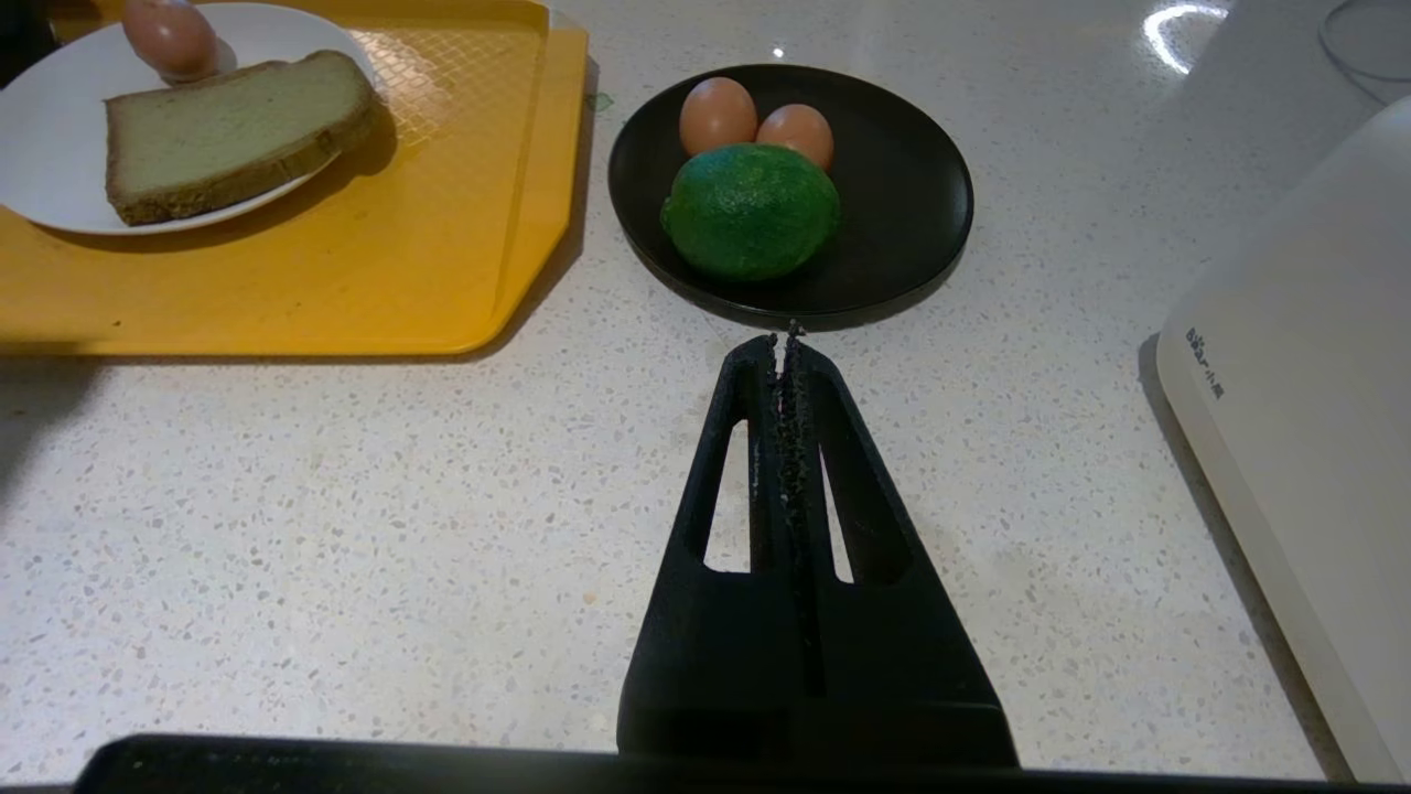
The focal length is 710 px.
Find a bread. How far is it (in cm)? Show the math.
Location: (223, 136)
Edges: (107, 167), (374, 105)
Span in pixels = sqrt((374 - 107)^2 + (167 - 105)^2) = 274 px
Real span ≈ 13.4 cm
Distance from the camera = focal length * real span / span in pixels = 710 * 13.4 / 274 = 34.7 cm
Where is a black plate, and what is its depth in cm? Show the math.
Location: (898, 174)
Edges: (610, 192), (972, 192)
Span in pixels = 972 - 610 = 362 px
Real span ≈ 19.9 cm
Distance from the camera = focal length * real span / span in pixels = 710 * 19.9 / 362 = 39.0 cm
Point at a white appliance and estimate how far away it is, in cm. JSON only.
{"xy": [1285, 334], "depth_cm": 26.6}
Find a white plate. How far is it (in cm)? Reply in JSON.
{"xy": [95, 70], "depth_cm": 41.3}
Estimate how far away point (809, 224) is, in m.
0.33
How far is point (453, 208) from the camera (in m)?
0.39
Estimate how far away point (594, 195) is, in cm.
40.2
